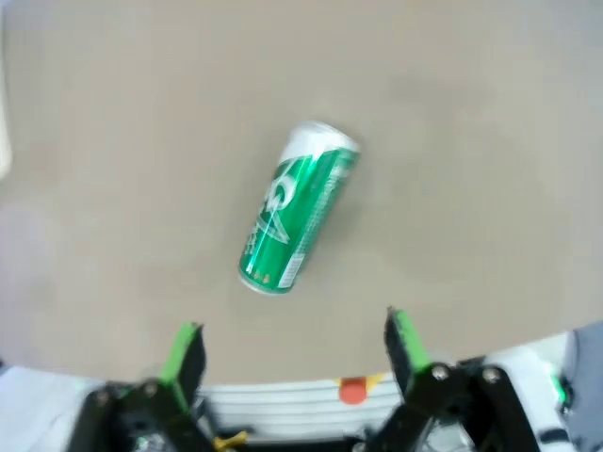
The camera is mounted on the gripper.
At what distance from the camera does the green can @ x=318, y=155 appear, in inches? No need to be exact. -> It's 9 in away.
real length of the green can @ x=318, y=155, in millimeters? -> Best guess, 140 mm.
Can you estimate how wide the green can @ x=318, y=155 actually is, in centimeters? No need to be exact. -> Probably around 5 cm.
